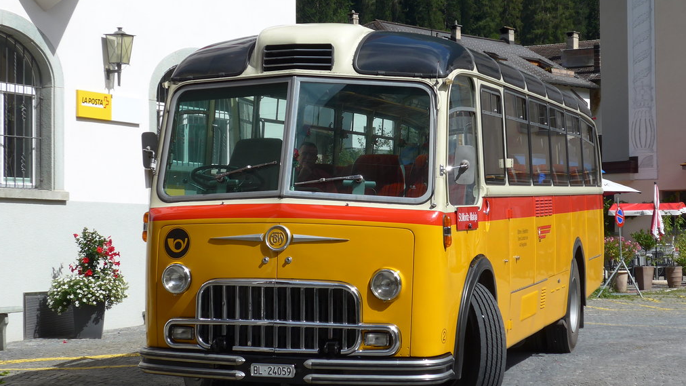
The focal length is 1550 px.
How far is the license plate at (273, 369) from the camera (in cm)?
1025.0
